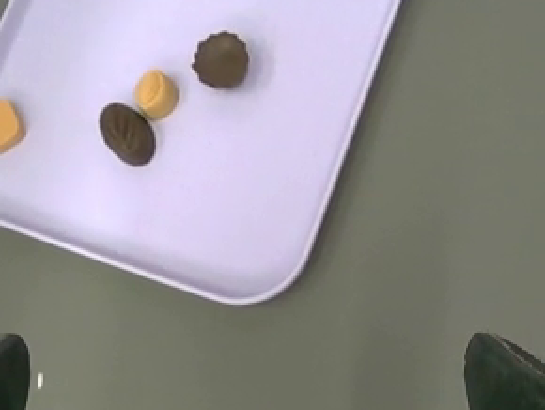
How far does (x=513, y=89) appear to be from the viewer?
357mm

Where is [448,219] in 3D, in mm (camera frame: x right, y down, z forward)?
(82, 7, 347)

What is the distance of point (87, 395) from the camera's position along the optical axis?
36.5 centimetres

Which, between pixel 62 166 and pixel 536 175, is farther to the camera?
pixel 62 166

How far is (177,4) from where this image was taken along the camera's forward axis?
1.367 ft

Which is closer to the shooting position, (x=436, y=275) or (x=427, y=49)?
(x=436, y=275)

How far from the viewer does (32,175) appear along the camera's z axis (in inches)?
16.08

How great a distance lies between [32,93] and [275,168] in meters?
0.15

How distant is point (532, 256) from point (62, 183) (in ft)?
0.80

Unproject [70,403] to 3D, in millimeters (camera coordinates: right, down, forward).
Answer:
(-102, 101, 366)

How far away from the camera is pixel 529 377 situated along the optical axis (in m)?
0.12

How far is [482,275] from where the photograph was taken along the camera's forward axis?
33.5 cm

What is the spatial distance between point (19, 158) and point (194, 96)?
0.11 meters

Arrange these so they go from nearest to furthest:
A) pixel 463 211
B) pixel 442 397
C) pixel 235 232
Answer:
pixel 442 397, pixel 463 211, pixel 235 232

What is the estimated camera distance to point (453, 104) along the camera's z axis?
0.36m

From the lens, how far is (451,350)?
12.95 inches

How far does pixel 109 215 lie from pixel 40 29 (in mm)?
127
